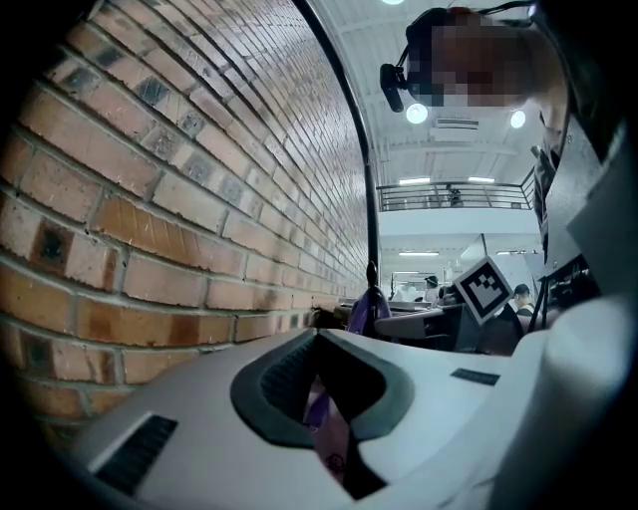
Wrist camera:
Tell me: the spot at pixel (419, 165) or the spot at pixel (285, 351), which is nearer the camera?
The spot at pixel (285, 351).
Let me know the depth of the spot at pixel (370, 249).
0.30 metres.
Please compute the straight-line distance between the spot at pixel (217, 329) and the spot at pixel (370, 249).
0.32 metres.
How far away from the viewer does the spot at pixel (457, 262) sit?
3.66 metres.
Do you think the spot at pixel (217, 329) or the spot at pixel (426, 140) is closer to the camera?
The spot at pixel (217, 329).
Tell me the distance from the camera to the spot at pixel (433, 197).
3.42 metres.
Report the point-to-point distance between the spot at pixel (433, 197) and the spot at pixel (285, 351).
4.86 metres.
